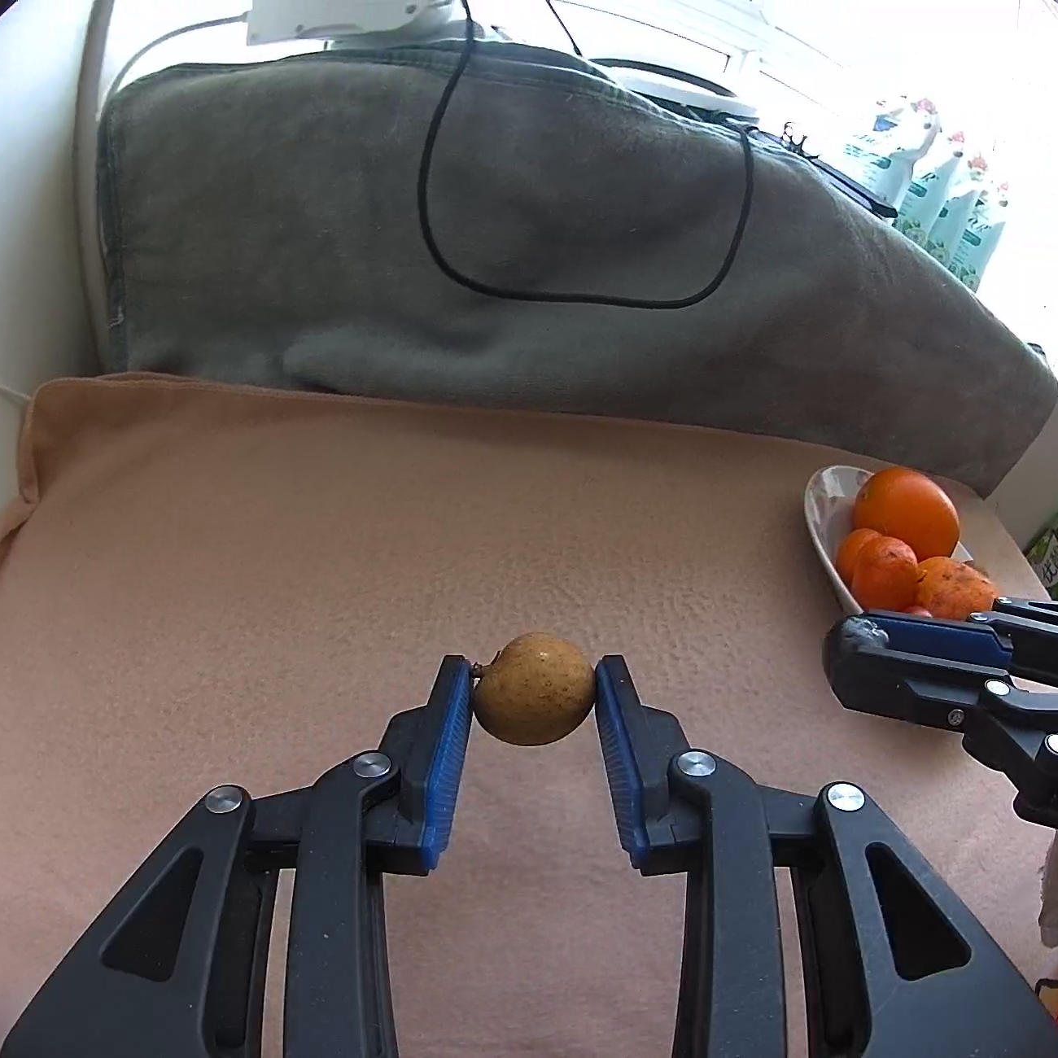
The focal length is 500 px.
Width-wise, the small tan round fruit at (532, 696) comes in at 0.029 m.
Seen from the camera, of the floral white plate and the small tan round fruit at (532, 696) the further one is the floral white plate.
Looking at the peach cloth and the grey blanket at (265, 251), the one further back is the grey blanket.
